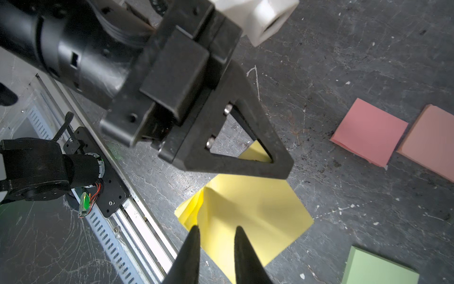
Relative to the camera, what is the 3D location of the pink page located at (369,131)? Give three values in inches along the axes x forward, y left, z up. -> (9.8, -9.3, 0.6)
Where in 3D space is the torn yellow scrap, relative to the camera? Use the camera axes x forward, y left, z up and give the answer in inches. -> (4.7, -1.2, -1.7)
